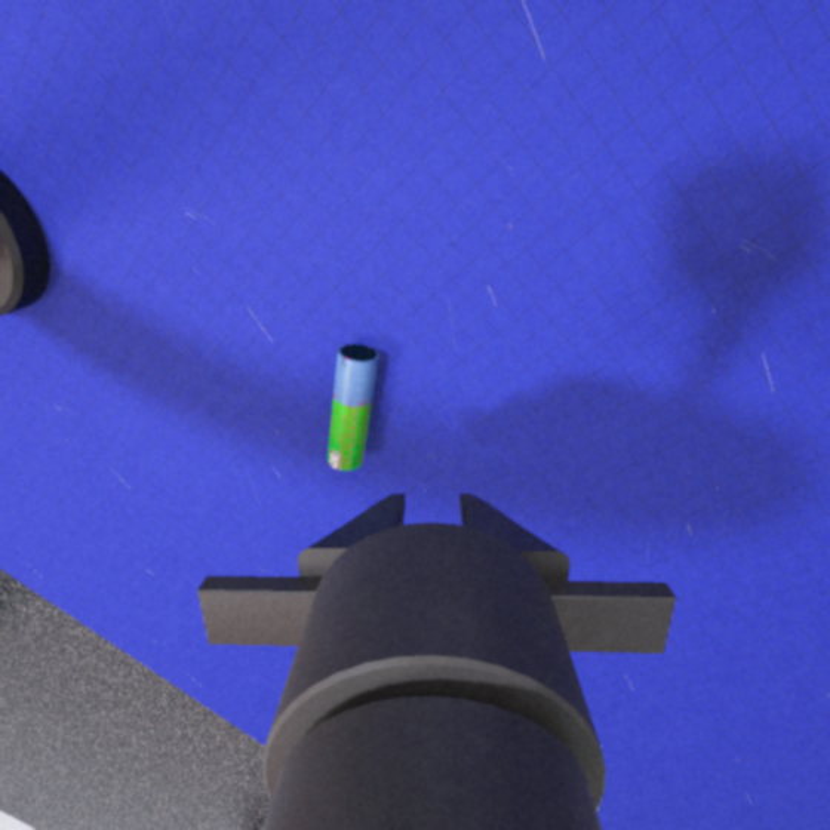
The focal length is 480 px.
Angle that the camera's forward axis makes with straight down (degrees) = 32
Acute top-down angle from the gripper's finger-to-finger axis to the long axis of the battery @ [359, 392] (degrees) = 79
